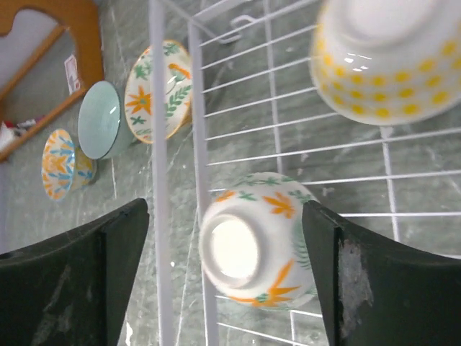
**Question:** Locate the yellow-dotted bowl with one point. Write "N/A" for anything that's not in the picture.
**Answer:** (x=389, y=58)

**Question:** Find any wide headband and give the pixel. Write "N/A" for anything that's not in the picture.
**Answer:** N/A

